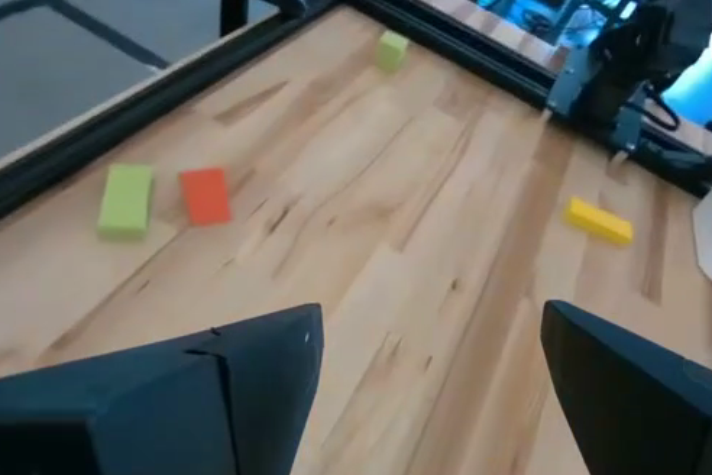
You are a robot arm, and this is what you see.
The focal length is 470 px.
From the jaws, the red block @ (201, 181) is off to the left as seen in the photo.
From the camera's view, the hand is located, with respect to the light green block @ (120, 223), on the right.
